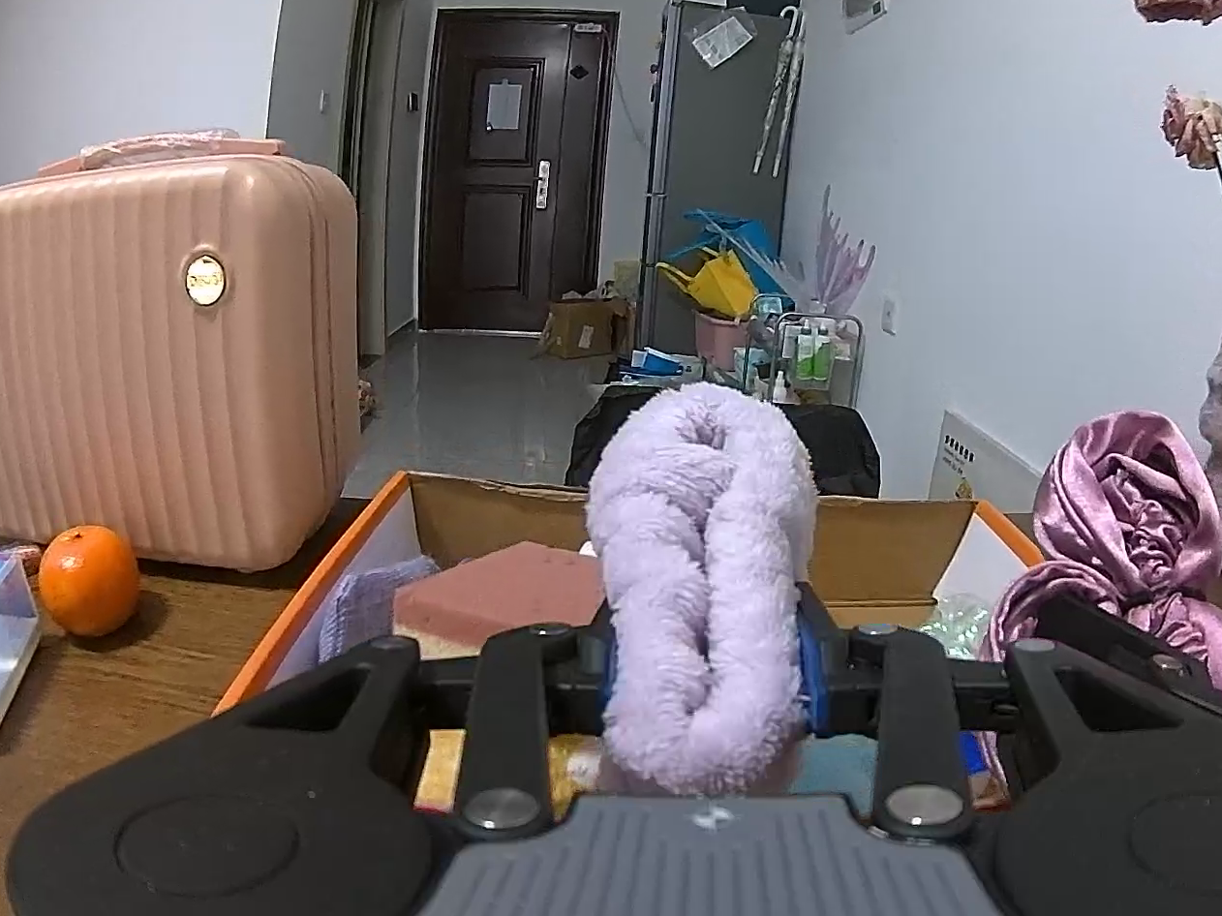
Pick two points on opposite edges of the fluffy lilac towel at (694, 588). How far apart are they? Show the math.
Real span: about 3.3 cm
Endpoints: (605, 583), (796, 595)
Apparent span = sqrt((796 - 605)^2 + (595 - 583)^2) = 191 px
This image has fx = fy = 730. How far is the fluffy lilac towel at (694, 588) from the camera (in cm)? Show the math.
Depth = focal length * real span / apparent span = 730 * 3.3 / 191 = 12.6 cm
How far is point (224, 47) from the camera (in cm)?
187.6
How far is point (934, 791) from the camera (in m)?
0.062
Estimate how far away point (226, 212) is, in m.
0.283
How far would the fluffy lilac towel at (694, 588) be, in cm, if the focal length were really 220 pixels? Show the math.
Depth = focal length * real span / apparent span = 220 * 3.3 / 191 = 3.8 cm
